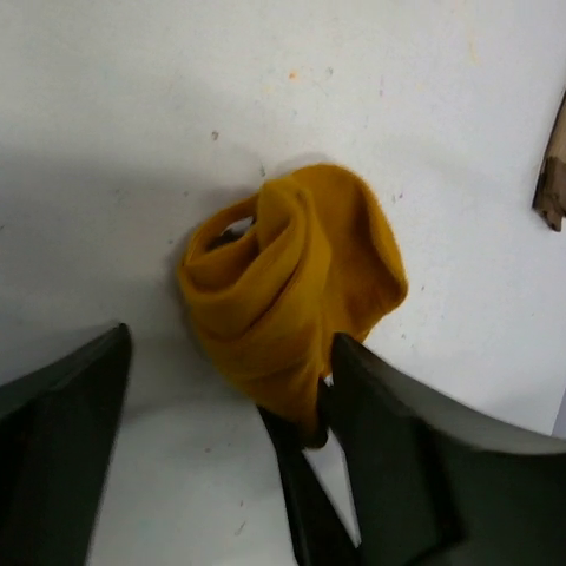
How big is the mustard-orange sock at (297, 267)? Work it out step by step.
True size ≈ 8.9 cm
Edges: (225, 375), (358, 178)
Size in pixels = sqrt((358 - 225)^2 + (375 - 178)^2) = 238 px
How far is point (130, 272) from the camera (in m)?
0.152
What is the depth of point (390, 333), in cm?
26.9
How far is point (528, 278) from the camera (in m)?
0.397
